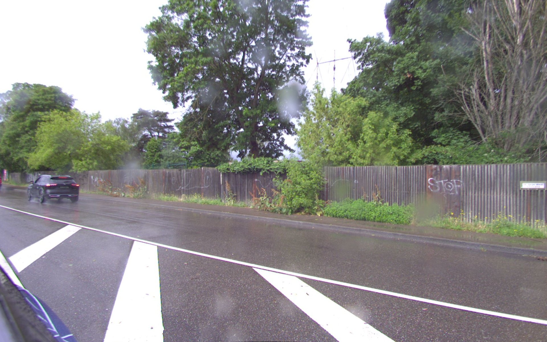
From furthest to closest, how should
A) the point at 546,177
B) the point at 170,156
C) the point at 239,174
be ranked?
1. the point at 170,156
2. the point at 239,174
3. the point at 546,177

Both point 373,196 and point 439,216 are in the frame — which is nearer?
point 439,216

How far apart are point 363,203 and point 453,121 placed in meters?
5.15

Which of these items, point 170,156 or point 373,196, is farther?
point 170,156

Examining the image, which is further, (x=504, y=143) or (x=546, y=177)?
(x=504, y=143)

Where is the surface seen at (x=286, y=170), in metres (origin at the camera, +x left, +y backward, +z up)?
(-0.80, -13.43, -0.04)

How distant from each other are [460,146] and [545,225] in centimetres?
310

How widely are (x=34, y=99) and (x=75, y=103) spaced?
468cm

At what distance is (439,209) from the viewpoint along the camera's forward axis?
9.71 meters

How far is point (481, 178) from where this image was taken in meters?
9.11

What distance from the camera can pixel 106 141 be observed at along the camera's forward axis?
30143 mm

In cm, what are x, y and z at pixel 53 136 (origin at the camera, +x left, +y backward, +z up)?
(2065, -2725, 315)

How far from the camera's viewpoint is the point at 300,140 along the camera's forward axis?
1498 centimetres

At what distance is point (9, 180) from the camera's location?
53561mm

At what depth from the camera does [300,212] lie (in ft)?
41.2

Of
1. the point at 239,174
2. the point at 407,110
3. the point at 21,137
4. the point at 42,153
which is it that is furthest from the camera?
the point at 21,137

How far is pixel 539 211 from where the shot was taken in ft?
27.0

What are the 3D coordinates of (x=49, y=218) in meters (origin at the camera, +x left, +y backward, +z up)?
(8.18, -10.59, -1.76)

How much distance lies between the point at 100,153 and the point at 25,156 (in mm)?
7740

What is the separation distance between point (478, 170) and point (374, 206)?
3407mm

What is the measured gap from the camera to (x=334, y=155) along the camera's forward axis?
13.6 m

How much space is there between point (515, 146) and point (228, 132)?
22784 mm

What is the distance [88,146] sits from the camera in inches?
1107
